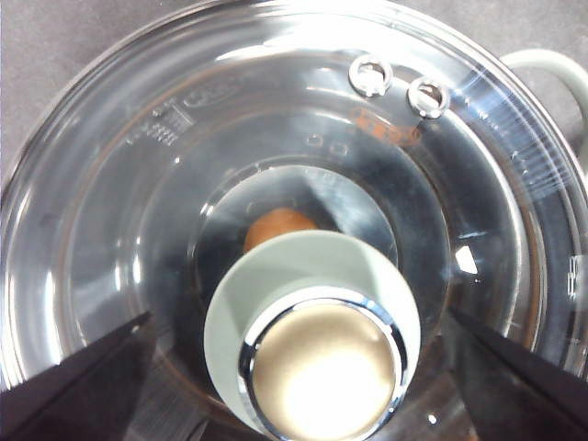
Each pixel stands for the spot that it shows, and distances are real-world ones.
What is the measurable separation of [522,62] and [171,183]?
0.18m

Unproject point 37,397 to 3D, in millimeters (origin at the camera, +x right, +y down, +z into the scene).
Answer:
(-50, 33, 78)

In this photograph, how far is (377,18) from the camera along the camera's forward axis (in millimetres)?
156

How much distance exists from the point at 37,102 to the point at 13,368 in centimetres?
20.0

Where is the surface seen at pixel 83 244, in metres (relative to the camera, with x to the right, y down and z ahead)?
(-0.099, 0.011, 0.187)

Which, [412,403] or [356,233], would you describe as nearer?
[412,403]

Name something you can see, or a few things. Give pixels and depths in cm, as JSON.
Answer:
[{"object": "knob", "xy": [317, 358], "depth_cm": 11.0}]

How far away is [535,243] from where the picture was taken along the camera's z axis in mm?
185

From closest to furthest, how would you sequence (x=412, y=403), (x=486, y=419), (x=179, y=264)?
(x=486, y=419) → (x=412, y=403) → (x=179, y=264)

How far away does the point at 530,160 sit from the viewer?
17.5 centimetres

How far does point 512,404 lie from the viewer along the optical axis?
8.9 centimetres

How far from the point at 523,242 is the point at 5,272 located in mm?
217

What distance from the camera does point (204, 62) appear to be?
168mm

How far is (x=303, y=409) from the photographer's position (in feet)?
0.36

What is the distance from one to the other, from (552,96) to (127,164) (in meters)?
0.30

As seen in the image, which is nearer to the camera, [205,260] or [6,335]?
[6,335]

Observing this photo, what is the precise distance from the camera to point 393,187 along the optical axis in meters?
0.26

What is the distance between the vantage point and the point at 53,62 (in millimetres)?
286
